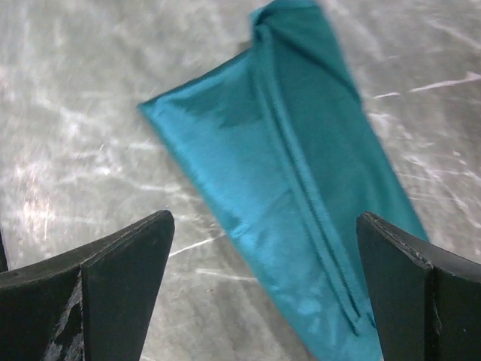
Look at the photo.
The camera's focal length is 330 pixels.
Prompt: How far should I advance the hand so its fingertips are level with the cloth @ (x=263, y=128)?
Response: 10.9 centimeters.

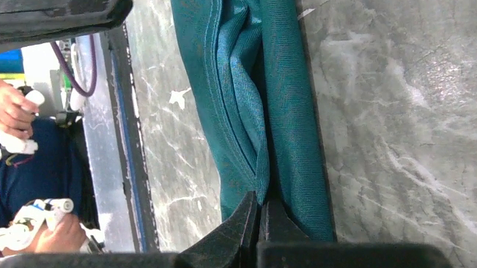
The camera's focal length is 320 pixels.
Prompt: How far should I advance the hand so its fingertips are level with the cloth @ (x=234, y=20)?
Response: 5.6 centimeters.

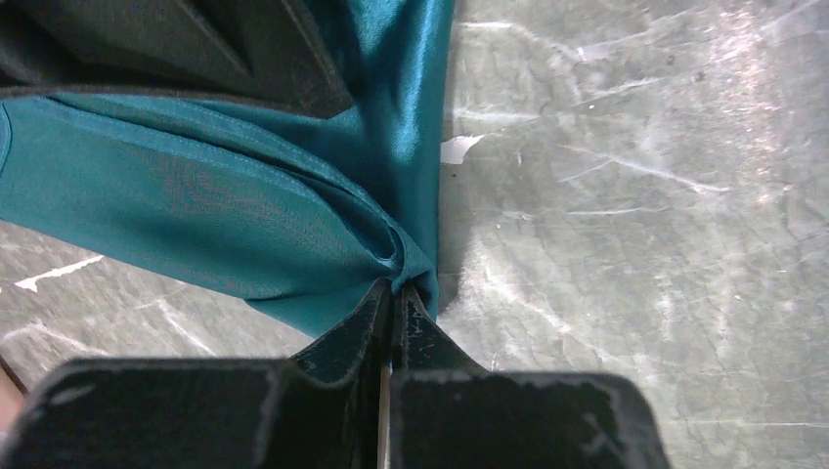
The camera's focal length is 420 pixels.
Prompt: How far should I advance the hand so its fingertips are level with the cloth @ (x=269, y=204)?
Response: 4.6 centimeters.

